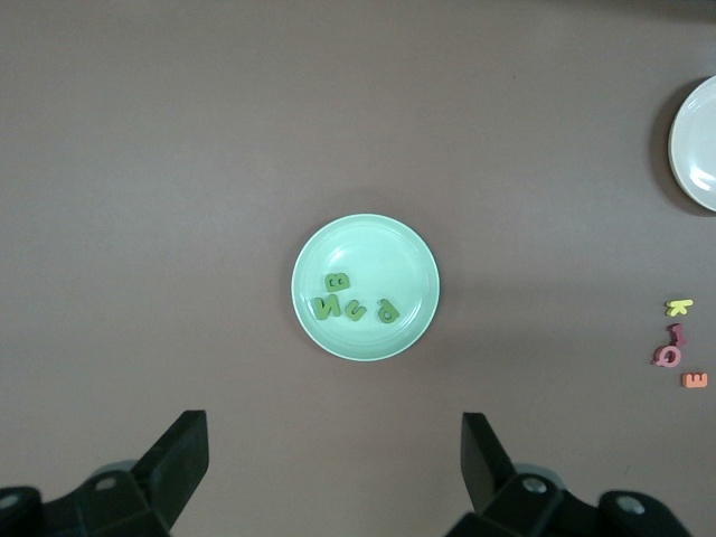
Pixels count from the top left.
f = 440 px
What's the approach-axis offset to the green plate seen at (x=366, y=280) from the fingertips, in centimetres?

44.8 centimetres.

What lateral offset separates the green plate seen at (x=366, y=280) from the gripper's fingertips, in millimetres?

Right by 16 millimetres.

